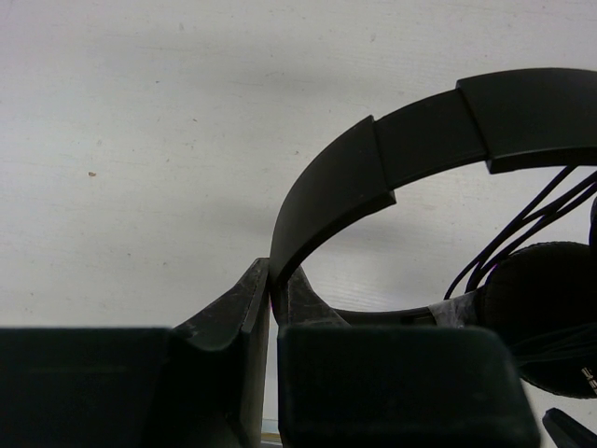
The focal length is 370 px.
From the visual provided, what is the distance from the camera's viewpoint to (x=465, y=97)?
8.2cm

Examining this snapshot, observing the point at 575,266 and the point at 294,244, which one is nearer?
the point at 294,244

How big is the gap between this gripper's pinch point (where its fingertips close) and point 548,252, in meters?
0.119

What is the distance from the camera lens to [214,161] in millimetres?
326

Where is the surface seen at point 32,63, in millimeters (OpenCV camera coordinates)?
(-234, -148, 326)

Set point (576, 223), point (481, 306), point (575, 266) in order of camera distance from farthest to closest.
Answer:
point (576, 223)
point (481, 306)
point (575, 266)

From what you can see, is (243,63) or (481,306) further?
(243,63)

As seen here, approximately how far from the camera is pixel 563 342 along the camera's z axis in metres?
0.147

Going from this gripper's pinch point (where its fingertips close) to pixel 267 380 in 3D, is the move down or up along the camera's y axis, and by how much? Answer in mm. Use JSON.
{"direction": "down", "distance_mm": 29}

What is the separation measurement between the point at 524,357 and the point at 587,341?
0.077ft

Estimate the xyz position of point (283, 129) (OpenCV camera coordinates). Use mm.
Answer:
(-7, -86, 322)

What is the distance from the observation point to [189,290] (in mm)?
333

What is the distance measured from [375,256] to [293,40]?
202mm

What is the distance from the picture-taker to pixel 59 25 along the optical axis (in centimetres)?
32.4

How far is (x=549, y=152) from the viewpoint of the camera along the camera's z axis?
0.070m

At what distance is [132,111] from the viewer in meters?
0.326

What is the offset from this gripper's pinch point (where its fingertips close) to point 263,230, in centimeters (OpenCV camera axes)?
(-2.0, -1.5, 17.8)

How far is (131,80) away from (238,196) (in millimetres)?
140

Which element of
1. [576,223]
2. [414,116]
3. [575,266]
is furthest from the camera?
[576,223]

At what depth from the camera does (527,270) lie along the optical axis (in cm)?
16.4

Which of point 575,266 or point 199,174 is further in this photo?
point 199,174

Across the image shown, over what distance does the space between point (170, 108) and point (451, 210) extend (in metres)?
0.265

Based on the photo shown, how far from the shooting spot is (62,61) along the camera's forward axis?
32.5 cm

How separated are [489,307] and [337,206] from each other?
126 millimetres

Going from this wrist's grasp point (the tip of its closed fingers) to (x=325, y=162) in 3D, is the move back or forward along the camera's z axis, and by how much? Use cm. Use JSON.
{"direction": "back", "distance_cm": 5.0}

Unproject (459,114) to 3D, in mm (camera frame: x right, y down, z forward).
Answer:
(37, -25, 81)

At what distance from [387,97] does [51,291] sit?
0.353m
